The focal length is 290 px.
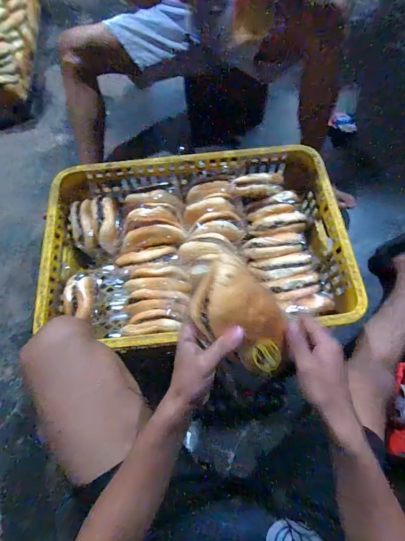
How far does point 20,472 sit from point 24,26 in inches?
62.97

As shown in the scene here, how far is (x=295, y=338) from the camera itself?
32.6 centimetres

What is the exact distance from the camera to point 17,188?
3.906ft

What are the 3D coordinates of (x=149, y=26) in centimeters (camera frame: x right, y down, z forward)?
(-16.0, -73.9, 86.9)

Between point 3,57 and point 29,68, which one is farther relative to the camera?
point 29,68

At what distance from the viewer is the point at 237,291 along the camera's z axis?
303 mm

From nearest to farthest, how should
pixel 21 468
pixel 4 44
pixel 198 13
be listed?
1. pixel 21 468
2. pixel 198 13
3. pixel 4 44

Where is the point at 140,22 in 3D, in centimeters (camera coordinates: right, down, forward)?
(-18.8, -74.7, 86.6)

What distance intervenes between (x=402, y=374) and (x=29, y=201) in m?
1.43

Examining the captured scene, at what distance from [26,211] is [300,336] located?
4.188 ft

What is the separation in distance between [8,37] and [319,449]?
1525mm

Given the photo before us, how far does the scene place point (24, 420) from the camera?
0.37 metres

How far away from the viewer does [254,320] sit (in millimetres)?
312

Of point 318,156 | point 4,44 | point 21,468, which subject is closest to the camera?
point 21,468

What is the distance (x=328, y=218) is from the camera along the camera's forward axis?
0.64 m

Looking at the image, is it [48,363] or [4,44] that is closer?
[48,363]

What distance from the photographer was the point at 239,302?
303 millimetres

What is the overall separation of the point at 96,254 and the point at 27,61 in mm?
1021

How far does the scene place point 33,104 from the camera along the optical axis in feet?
3.78

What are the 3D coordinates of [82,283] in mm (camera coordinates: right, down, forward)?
(-263, 29, 631)

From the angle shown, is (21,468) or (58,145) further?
(58,145)

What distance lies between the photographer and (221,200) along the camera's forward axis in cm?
71.4

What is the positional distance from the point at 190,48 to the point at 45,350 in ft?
3.28
